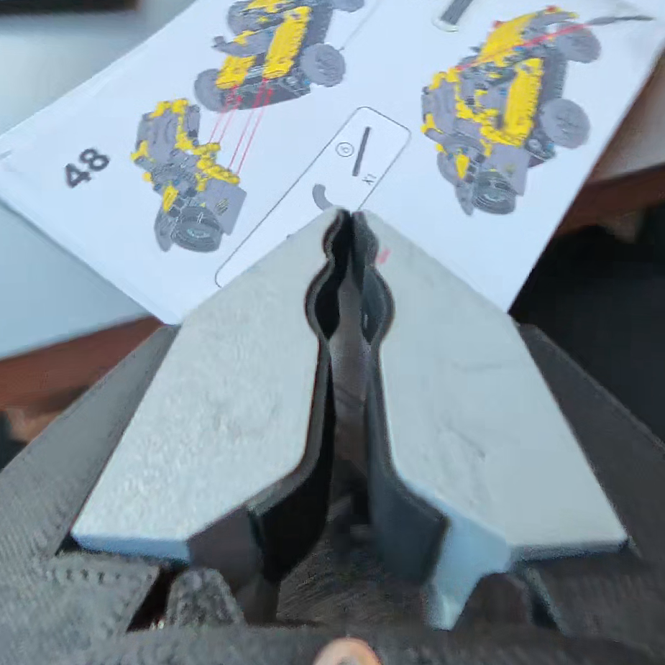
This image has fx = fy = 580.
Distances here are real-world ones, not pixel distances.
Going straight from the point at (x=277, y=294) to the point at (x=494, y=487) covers 0.050 meters.
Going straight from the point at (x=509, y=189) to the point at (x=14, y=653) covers 0.149 meters.
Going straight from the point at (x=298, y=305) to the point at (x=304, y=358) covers 0.013 meters.
